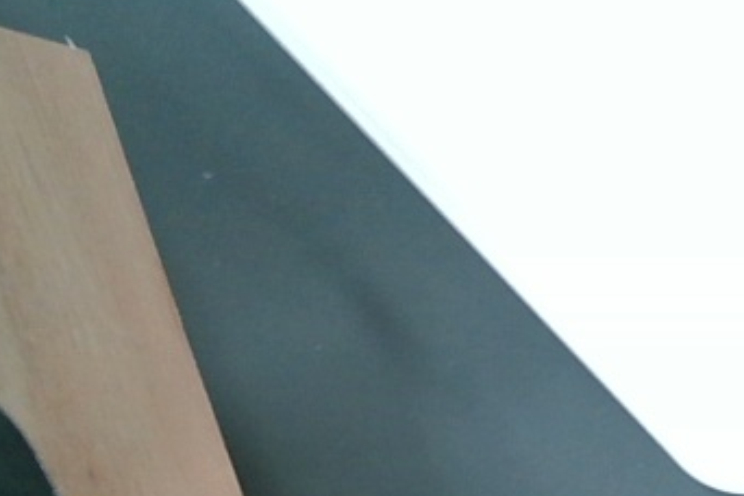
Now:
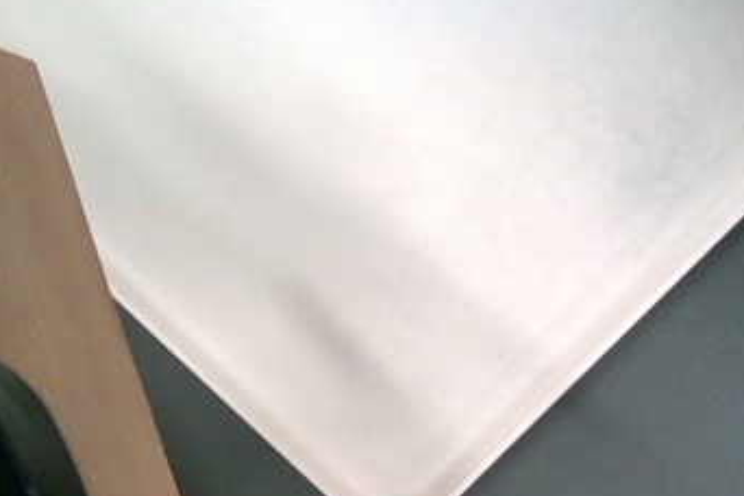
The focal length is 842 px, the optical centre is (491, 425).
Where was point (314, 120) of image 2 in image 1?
[701, 59]
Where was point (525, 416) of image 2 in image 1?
out of view
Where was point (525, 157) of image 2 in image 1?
out of view
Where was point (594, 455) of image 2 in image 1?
out of view
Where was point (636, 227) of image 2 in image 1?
out of view
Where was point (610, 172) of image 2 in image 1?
out of view
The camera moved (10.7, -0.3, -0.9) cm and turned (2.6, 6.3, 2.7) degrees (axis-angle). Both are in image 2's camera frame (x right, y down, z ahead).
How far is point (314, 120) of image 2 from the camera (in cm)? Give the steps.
Match in image 1: (701, 59)
Lens distortion: small
With the camera's turn undone = (701, 59) rotated by (-2.6, -6.3, -2.7) degrees = (586, 103)
Parallax in x = 586 − 314 = 272 px
Pixels from centre = 586 − 491 = 95 px
Depth = (focal length × move right − pixels from centre × move ahead) / parallax = (842 × 10.7 − 95 × (-0.9)) / 272 = (9009.4 − (-85.5)) / 272 = 9094.9 / 272 = 33.4 cm
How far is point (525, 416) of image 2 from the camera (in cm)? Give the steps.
Match in image 1: out of view, so can't triangulate
Estimated depth ≈ 34.7 cm
